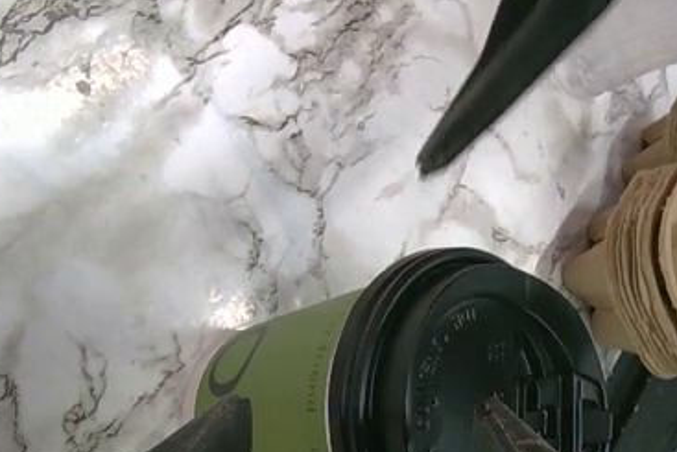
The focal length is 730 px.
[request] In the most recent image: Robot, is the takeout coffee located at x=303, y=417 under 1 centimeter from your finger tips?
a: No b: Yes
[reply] a: No
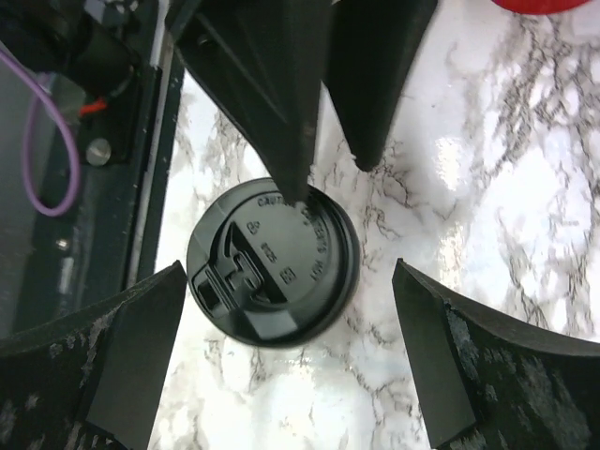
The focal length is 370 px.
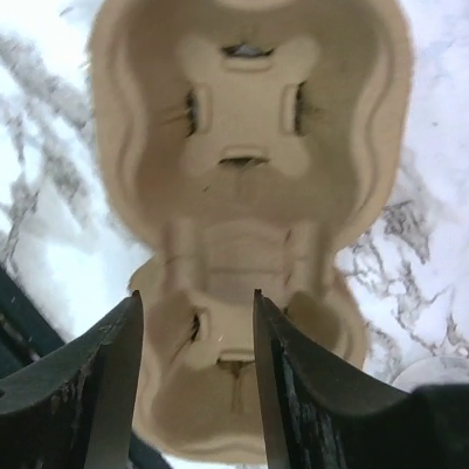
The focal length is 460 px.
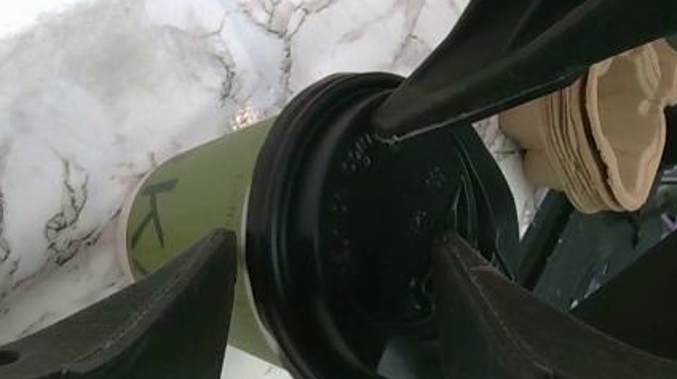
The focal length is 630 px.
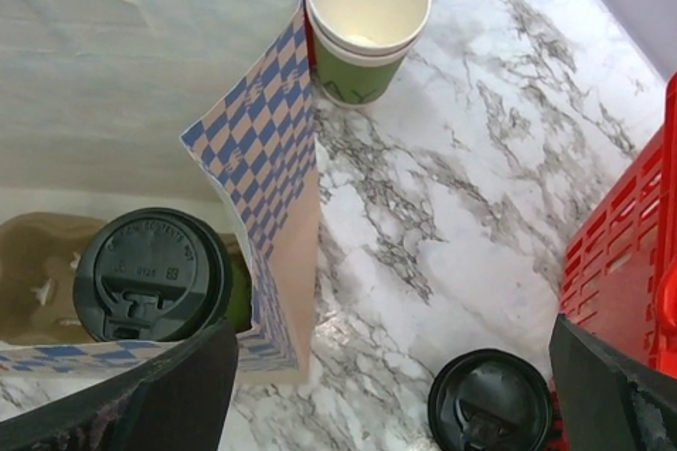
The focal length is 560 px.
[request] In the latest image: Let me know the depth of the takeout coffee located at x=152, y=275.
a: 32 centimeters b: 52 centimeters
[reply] a: 32 centimeters
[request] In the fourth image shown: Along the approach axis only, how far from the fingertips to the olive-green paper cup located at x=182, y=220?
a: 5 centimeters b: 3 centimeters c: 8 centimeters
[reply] b: 3 centimeters
